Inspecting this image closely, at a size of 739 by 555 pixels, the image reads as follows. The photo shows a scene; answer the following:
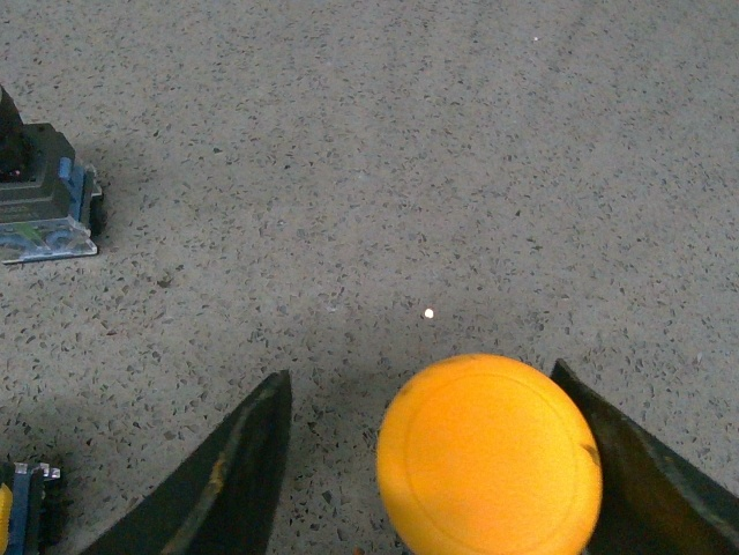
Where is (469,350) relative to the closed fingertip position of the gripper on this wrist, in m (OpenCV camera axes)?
(0.026, 0.006, 0.067)

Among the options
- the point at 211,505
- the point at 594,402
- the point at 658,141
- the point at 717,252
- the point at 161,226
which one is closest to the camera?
the point at 211,505

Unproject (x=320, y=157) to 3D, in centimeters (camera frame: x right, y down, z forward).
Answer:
(-2.2, -5.6, 20.5)

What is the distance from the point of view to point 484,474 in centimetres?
7.2

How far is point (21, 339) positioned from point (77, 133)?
0.093 meters

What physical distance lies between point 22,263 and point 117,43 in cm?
12.7

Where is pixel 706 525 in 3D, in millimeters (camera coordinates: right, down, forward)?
(45, 32, 61)

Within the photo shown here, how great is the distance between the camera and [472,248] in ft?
0.627

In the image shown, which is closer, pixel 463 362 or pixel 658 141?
pixel 463 362

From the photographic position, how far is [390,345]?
0.546 ft

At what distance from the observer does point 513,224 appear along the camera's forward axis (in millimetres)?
199

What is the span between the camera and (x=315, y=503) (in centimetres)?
13.9

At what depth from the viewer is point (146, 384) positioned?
14.9 cm

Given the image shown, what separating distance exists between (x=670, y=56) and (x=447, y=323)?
23.9 cm

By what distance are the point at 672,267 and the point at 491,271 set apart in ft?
0.271

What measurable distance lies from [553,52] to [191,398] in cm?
26.4

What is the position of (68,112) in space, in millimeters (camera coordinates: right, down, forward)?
(-131, -75, 199)

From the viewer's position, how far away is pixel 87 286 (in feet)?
0.534

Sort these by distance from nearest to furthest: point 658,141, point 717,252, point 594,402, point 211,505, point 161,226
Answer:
point 211,505 → point 594,402 → point 161,226 → point 717,252 → point 658,141

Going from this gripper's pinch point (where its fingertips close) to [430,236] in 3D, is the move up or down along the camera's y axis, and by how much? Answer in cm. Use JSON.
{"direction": "up", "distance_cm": 3.8}

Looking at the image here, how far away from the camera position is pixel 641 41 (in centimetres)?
28.1

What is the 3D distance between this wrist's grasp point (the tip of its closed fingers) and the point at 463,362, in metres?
0.021

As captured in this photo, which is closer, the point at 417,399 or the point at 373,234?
the point at 417,399

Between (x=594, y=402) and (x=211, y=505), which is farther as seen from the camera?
(x=594, y=402)

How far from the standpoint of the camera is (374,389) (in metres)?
0.158

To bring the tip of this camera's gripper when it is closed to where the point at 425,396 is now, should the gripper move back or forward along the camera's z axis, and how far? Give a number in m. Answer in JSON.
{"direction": "back", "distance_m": 0.023}

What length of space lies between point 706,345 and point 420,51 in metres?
0.197
